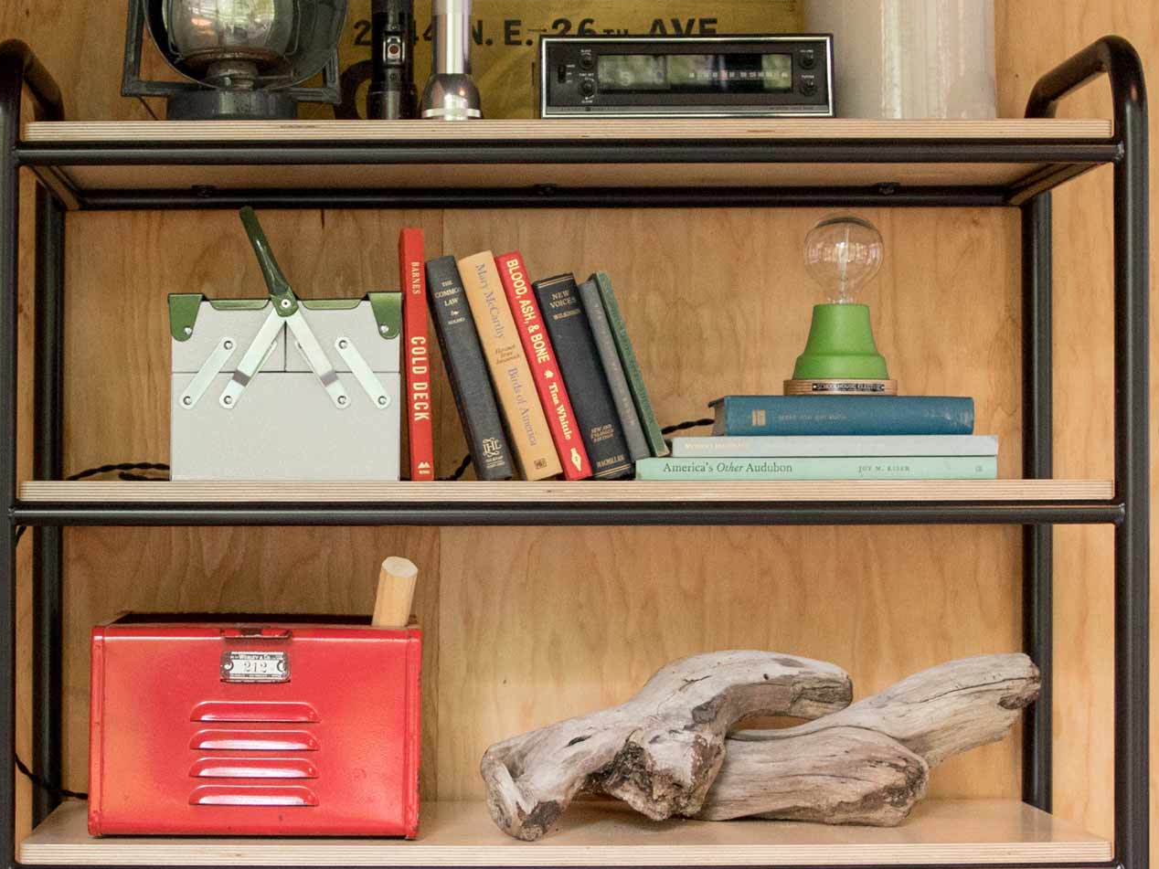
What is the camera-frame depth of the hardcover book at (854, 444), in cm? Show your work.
Opposite edges: (671, 446), (998, 446)
Physical span parallel to the image plane ≈ 31.1 cm
Span in pixels = 998 - 671 = 327 px
Focal length ≈ 2010 px
Distance from the camera = focal length × physical span / span in pixels = 2010 × 31.1 / 327 = 191.2 cm
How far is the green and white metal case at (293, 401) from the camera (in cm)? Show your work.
Opposite edges: (171, 391), (401, 391)
Physical span parallel to the image plane ≈ 22.1 cm
Span in pixels = 401 - 171 = 230 px
Distance from the camera = focal length × physical span / span in pixels = 2010 × 22.1 / 230 = 193.1 cm
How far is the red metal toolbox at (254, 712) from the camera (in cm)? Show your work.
Opposite edges: (90, 724), (420, 724)
Physical span parallel to the image plane ≈ 31.9 cm
Span in pixels = 420 - 90 = 330 px
Distance from the camera = focal length × physical span / span in pixels = 2010 × 31.9 / 330 = 194.3 cm
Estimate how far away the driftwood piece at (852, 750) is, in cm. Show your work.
Opposite edges: (705, 805), (1036, 695)
Physical span parallel to the image plane ≈ 35.0 cm
Span in pixels = √((1036 - 705)² + (805 - 695)²) = 349 px
Distance from the camera = focal length × physical span / span in pixels = 2010 × 35.0 / 349 = 201.6 cm
